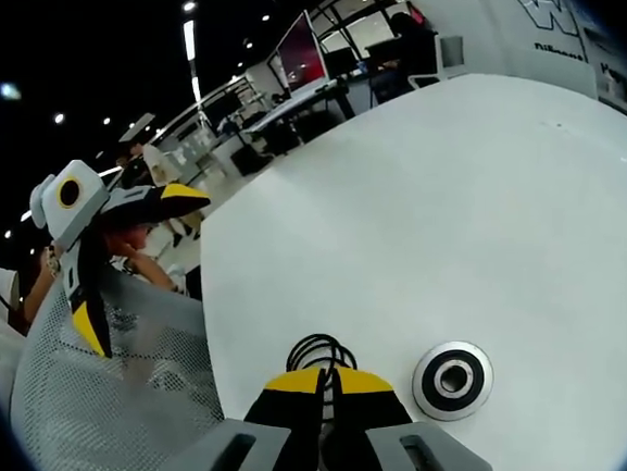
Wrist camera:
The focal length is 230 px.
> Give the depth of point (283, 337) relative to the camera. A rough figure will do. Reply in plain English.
Relative to the camera, point (283, 337) sits at a depth of 17 centimetres.
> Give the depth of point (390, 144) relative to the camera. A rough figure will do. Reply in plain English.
Relative to the camera, point (390, 144) sits at a depth of 33 centimetres.
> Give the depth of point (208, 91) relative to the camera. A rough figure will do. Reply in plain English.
Relative to the camera, point (208, 91) sits at a depth of 377 centimetres.
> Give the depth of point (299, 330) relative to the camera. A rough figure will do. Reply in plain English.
Relative to the camera, point (299, 330) sits at a depth of 16 centimetres.
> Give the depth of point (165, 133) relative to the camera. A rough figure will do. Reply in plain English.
Relative to the camera, point (165, 133) sits at a depth of 383 centimetres.
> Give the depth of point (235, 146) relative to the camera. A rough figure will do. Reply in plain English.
Relative to the camera, point (235, 146) sits at a depth of 313 centimetres.
